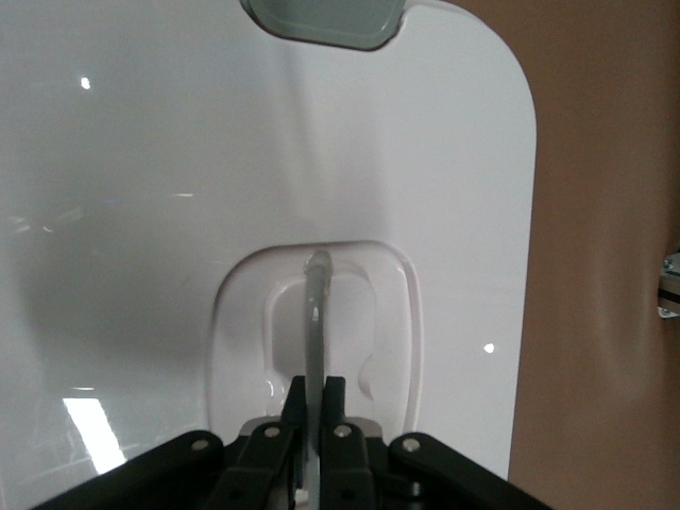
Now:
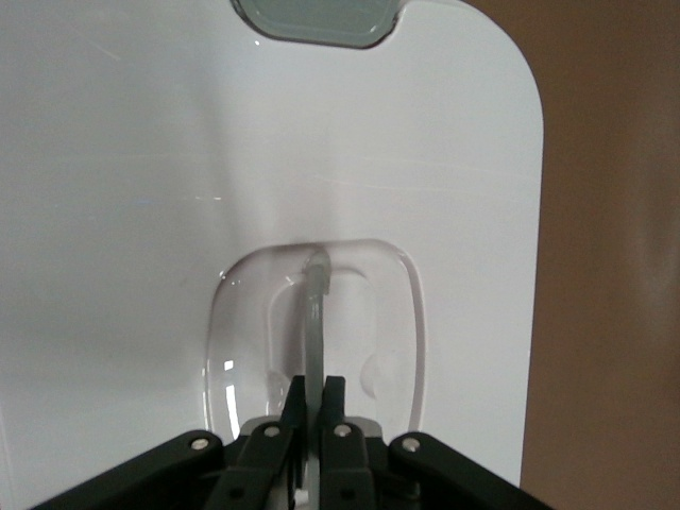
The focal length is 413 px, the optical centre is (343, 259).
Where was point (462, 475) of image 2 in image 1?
on the gripper
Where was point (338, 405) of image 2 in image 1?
on the gripper
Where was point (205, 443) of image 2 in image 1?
on the gripper
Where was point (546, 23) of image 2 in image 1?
hidden
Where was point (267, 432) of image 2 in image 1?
on the gripper
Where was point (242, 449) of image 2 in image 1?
on the gripper
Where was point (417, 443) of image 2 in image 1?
on the gripper
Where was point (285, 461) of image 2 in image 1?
on the gripper
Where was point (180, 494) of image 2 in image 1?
on the gripper
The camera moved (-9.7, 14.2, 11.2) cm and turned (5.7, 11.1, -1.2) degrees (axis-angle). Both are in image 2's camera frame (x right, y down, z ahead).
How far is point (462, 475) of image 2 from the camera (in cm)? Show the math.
In image 1: it moves with the camera, so can't triangulate
Depth by eye ≈ 9.7 cm
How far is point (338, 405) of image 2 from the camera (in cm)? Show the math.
In image 1: it moves with the camera, so can't triangulate
Depth by eye ≈ 13.7 cm
